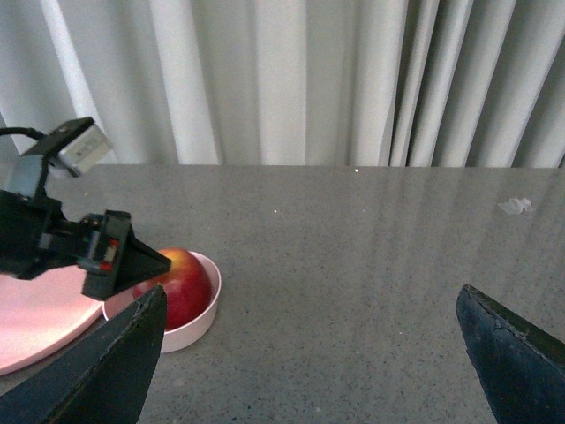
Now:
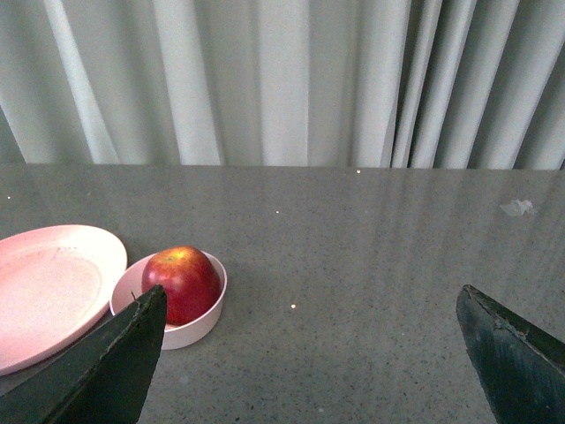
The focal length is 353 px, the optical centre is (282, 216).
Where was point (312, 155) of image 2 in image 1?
[311, 154]
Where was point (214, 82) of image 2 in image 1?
[211, 81]
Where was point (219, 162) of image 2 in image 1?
[217, 162]
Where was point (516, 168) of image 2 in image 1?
[514, 166]
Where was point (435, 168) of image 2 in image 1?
[433, 166]
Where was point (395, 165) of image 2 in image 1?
[394, 163]
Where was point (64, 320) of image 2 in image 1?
[60, 320]
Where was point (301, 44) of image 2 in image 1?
[298, 43]
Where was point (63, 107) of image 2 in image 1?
[60, 107]
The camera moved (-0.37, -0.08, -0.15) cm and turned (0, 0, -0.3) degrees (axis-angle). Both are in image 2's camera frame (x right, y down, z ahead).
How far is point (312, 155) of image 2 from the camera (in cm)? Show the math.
In image 1: (311, 154)
Lens distortion: small
Without the rotation = (311, 154) rotated by (0, 0, 0.3) degrees = (311, 154)
Shift in x = 311 - 312 = -1 px, too small to triangulate
Estimated depth ≈ 68.5 cm
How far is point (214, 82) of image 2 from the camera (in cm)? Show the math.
In image 1: (211, 81)
Lens distortion: small
Without the rotation = (211, 81) rotated by (0, 0, 0.3) degrees = (212, 81)
Shift in x = 212 - 214 = -2 px, too small to triangulate
Estimated depth ≈ 65.0 cm
